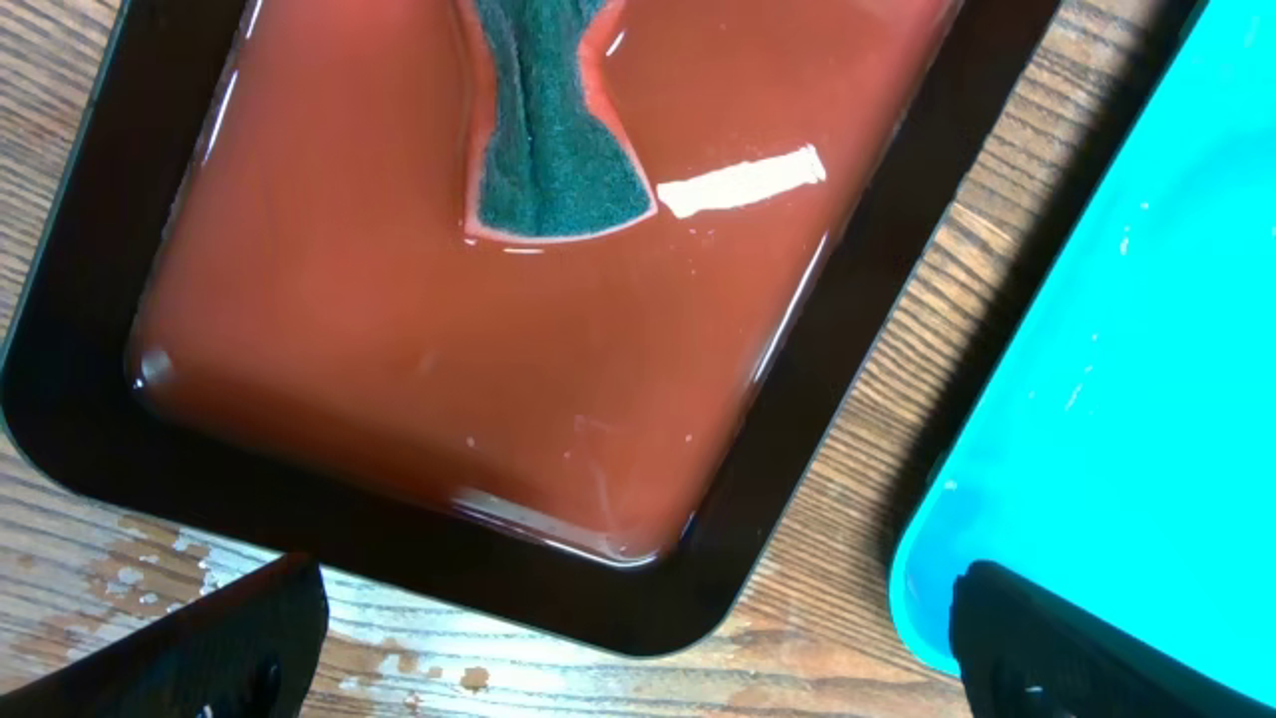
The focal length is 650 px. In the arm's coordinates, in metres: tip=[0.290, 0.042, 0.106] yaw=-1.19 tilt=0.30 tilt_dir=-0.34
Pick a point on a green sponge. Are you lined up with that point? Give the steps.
Green sponge: at (561, 186)
Going straight down, the gripper lands at: (565, 385)
Offset right in the image ≈ -0.002 m
Offset up in the image ≈ 0.059 m
Image right, in the arm's axes = (cos(yaw), sin(yaw)) = (cos(-1.19), sin(-1.19)) = (0.372, -0.928)
Image up, in the arm's axes = (-sin(yaw), cos(yaw)) = (0.928, 0.372)
Move = offset right × image right + offset up × image up = -0.002 × (0.372, -0.928) + 0.059 × (0.928, 0.372) = (0.054, 0.024) m
New position = tip + move = (0.290, 0.042) + (0.054, 0.024) = (0.344, 0.066) m
Length of the move = √(0.054² + 0.024²) = 0.059 m
Lined up (within 0.02 m)? 0.059 ≥ 0.02, so no
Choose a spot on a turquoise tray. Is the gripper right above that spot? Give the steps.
Turquoise tray: at (1105, 485)
Going straight down, the gripper lands at: (565, 385)
Offset right in the image ≈ 0.214 m
Offset up in the image ≈ -0.051 m
Image right, in the arm's axes = (cos(yaw), sin(yaw)) = (cos(-1.19), sin(-1.19)) = (0.372, -0.928)
Image up, in the arm's axes = (-sin(yaw), cos(yaw)) = (0.928, 0.372)
Move = offset right × image right + offset up × image up = 0.214 × (0.372, -0.928) + (-0.051) × (0.928, 0.372) = (0.032, -0.218) m
New position = tip + move = (0.290, 0.042) + (0.032, -0.218) = (0.322, -0.176) m
Length of the move = √(0.032² + (-0.218)²) = 0.220 m
Lined up (within 0.02 m)? 0.220 ≥ 0.02, so no
